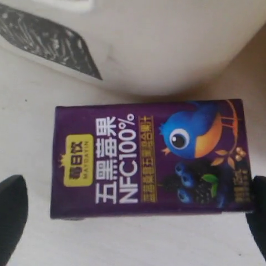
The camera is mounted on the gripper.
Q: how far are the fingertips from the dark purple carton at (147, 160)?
My estimate: 1.6cm.

